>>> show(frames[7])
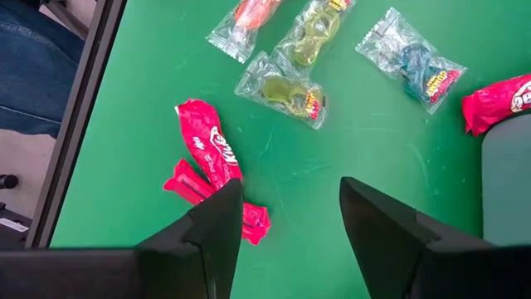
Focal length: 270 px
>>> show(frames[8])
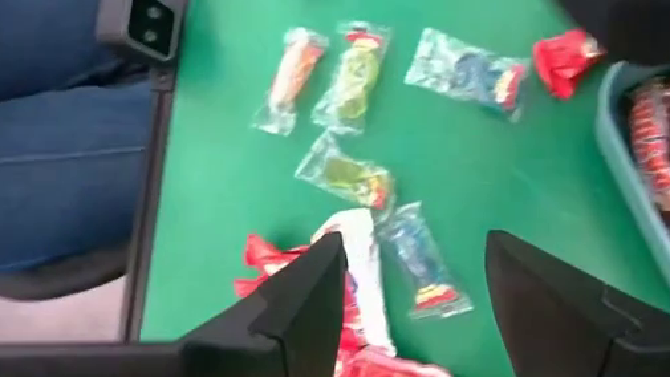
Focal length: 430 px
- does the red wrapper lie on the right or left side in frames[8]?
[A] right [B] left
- [A] right
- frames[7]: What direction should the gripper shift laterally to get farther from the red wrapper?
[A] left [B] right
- [A] left
